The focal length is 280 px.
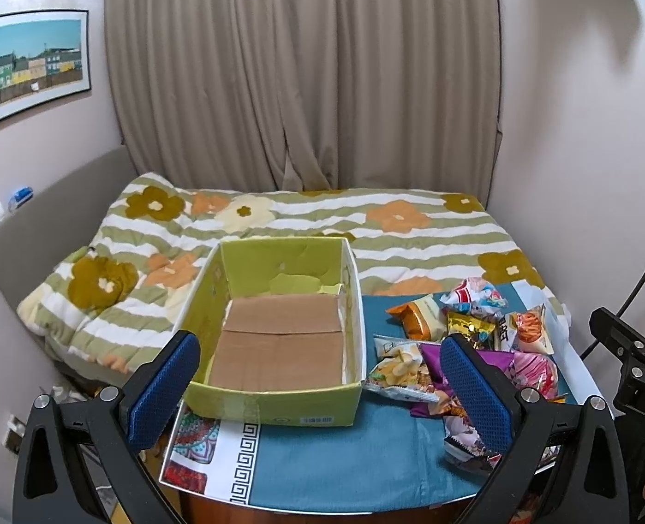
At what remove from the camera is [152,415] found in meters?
0.07

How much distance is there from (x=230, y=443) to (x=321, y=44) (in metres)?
1.55

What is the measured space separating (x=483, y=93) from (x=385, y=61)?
1.737 feet

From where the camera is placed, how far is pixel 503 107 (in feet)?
3.54

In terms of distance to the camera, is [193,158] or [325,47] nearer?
[325,47]

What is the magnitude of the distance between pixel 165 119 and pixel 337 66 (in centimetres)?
96.2

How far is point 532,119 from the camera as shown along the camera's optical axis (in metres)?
0.87

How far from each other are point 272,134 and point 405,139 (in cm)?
69.1

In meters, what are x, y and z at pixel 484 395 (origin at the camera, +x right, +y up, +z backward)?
(0.057, -0.048, -0.081)

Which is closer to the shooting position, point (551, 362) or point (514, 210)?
point (551, 362)

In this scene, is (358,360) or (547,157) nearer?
(358,360)

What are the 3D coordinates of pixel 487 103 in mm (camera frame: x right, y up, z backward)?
(854, 813, -1115)

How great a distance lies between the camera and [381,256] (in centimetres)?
100.9

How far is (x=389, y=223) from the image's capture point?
1.18m

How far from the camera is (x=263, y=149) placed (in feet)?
4.41

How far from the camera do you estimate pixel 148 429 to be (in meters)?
0.07

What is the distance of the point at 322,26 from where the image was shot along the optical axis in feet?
3.42
